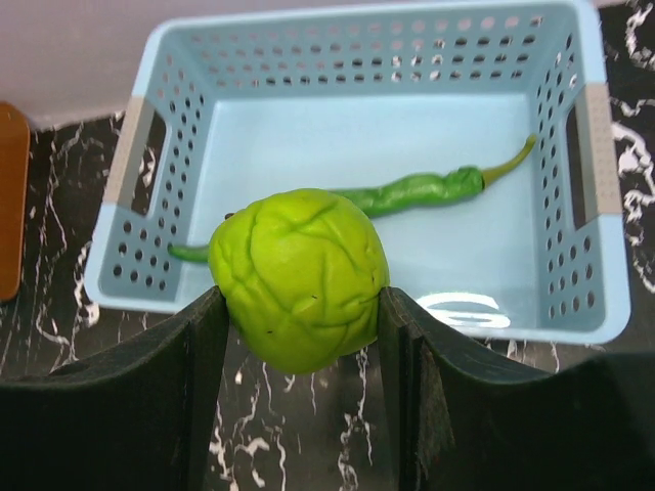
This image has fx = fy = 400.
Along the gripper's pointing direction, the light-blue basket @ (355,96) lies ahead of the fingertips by 23.2 centimetres.
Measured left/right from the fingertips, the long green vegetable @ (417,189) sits 7.3 centimetres right.
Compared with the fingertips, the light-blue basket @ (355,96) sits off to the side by 3.5 centimetres right.
